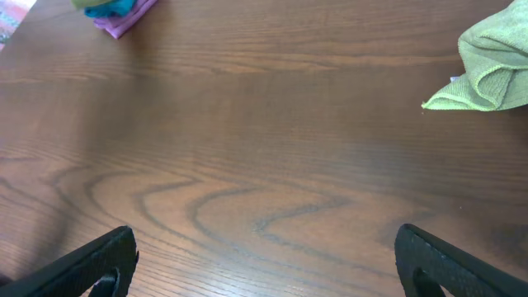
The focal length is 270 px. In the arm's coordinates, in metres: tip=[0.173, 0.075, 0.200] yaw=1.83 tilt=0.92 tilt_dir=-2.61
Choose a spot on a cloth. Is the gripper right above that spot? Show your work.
Cloth: at (490, 89)
Going straight down, the gripper lands at: (330, 265)
Offset right in the image ~ 0.180 m
Offset up in the image ~ 0.161 m
Image right, in the arm's axes = (cos(yaw), sin(yaw)) = (cos(1.83), sin(1.83)) = (-0.256, 0.967)
Image up, in the arm's axes = (-sin(yaw), cos(yaw)) = (-0.967, -0.256)
Move = offset right * image right + offset up * image up = 0.180 * (-0.256, 0.967) + 0.161 * (-0.967, -0.256) = (-0.202, 0.133) m
New position = tip + move = (0.173, 0.075) + (-0.202, 0.133) = (-0.029, 0.208) m
Distance to move = sqrt((-0.202)**2 + 0.133**2) = 0.242 m
Lined up (within 0.02 m)? 0.242 >= 0.02, so no
